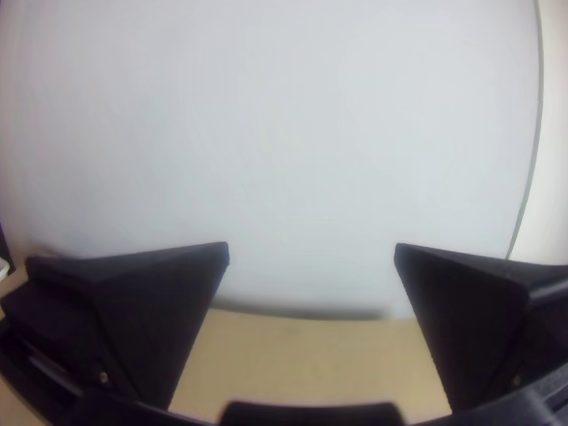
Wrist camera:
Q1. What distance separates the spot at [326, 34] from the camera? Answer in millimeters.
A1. 444

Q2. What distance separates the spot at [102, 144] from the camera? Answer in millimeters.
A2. 586

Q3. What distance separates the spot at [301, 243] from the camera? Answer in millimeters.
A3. 619

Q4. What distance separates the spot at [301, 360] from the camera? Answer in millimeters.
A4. 461

